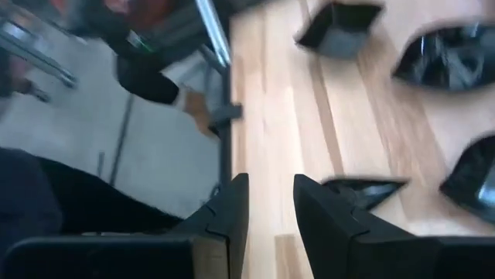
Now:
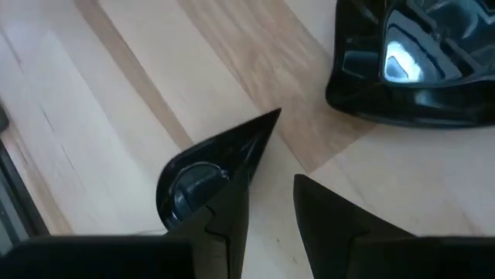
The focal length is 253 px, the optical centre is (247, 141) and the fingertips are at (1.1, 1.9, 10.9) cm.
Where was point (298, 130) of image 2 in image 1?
[412, 199]
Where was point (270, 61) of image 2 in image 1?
[410, 157]
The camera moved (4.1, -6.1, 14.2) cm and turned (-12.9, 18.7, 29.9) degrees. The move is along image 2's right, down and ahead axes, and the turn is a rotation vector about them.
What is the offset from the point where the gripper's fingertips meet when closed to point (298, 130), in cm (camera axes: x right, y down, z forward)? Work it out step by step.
Same point in image 1: (412, 199)
Lens distortion: small
With the camera's turn undone = (412, 199) rotated by (12.9, -18.7, -29.9) degrees = (308, 81)
Shift in y = 81 − 130 = -49 px
Pixels from centre = 81 − 141 = -60 px
Depth = (focal length × move down − pixels from centre × move ahead) / shift = (253 × (-6.1) − (-60) × 14.2) / (-49) = (-1543.3 − (-852)) / (-49) = -691.3 / (-49) = 14.1 cm
Right of the camera = (x − centre x) × depth / focal length = (298 − 247) × 14.1 / 253 = 2.8 cm
Down from the camera = (y − centre y) × depth / focal length = (130 − 141) × 14.1 / 253 = -0.6 cm
From the fingertips = (right, down, depth) − fingertips = (2.8, -0.6, 14.1) − (1.1, 1.9, 10.9) = (1.7, -2.5, 3.2) cm
Between the fingers? no
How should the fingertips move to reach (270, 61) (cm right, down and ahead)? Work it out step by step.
Same point in image 1: (410, 157)
Lens distortion: small, but there's too little parallax to triangulate reliably
Estimated depth ≈ 14.1 cm
Right of the camera = (x − centre x) × depth / focal length = (270 − 247) × 14.1 / 253 = 1.3 cm
Down from the camera = (y − centre y) × depth / focal length = (61 − 141) × 14.1 / 253 = -4.5 cm
From the fingertips = (right, down, depth) − fingertips = (1.3, -4.5, 14.1) − (1.1, 1.9, 10.9) = (0.2, -6.4, 3.2) cm
Between the fingers? no
